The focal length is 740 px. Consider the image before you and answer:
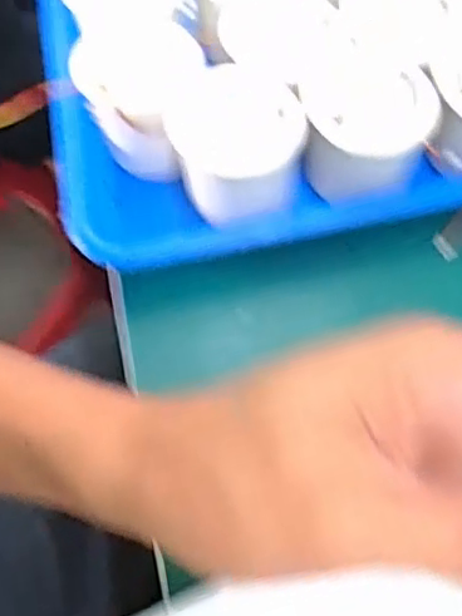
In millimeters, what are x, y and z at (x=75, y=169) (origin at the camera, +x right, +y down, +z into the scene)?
(-74, -66, 354)

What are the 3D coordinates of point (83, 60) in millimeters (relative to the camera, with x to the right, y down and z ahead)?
(-69, -116, 346)

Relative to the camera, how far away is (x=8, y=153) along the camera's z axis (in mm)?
728

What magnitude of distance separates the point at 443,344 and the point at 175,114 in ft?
0.62

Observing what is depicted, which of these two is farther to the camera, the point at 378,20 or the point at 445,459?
the point at 378,20

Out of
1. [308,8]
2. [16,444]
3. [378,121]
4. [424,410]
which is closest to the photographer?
[424,410]

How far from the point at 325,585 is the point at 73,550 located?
0.24 metres

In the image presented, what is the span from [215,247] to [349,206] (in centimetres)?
6.5

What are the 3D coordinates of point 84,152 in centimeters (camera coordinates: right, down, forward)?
(-7.0, -7.5, 35.6)

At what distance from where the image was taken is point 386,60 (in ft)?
1.08

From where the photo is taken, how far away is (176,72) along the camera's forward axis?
33.5cm

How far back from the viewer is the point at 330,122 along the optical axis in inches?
12.37

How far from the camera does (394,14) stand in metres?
0.34

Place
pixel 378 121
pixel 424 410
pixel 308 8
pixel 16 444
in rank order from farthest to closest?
pixel 308 8, pixel 378 121, pixel 16 444, pixel 424 410

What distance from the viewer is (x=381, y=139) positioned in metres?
0.31

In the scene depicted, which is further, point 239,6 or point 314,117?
point 239,6

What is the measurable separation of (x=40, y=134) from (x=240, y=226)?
0.44 meters

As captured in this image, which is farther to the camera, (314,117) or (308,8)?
(308,8)

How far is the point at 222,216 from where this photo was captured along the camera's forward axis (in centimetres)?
33.6

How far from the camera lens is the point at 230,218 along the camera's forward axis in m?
0.34

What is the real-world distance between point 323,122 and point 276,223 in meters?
0.05

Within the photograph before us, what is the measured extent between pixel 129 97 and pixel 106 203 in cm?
5.2

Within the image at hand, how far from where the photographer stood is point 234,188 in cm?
33.0
